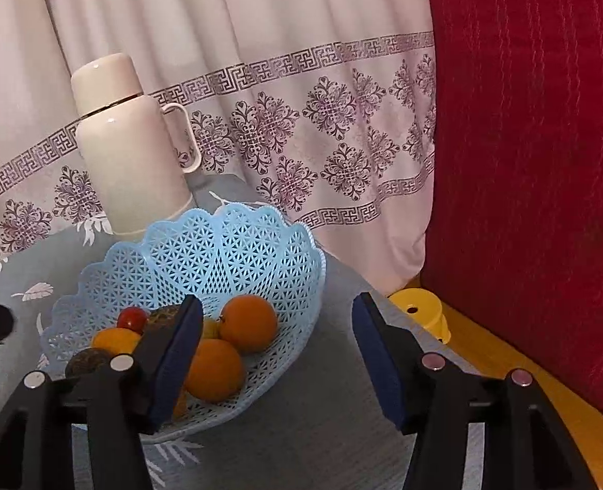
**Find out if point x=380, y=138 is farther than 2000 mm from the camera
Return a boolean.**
false

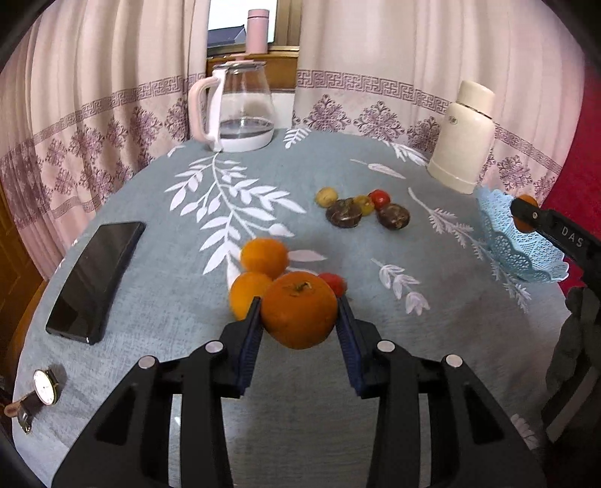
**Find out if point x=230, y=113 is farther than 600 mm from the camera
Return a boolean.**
false

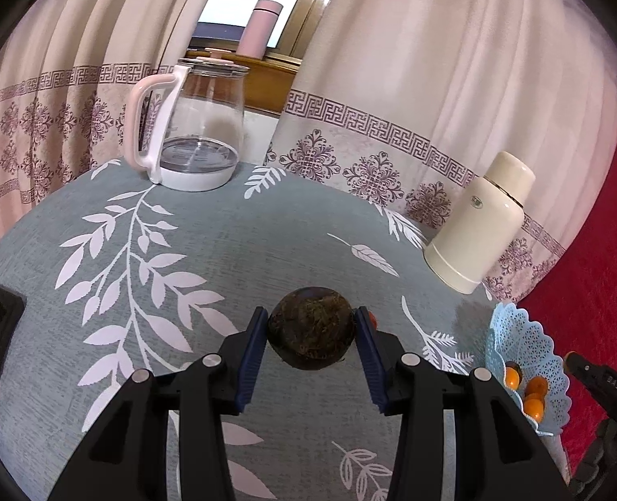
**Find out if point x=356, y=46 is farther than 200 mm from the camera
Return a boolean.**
true

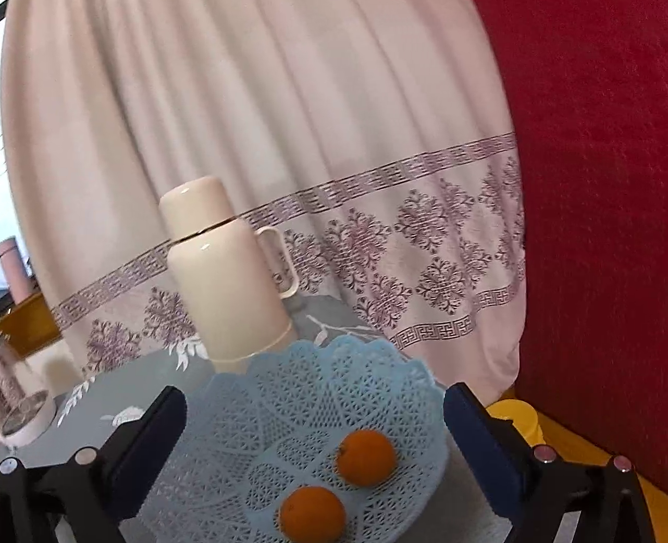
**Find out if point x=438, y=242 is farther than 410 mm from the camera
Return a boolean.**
true

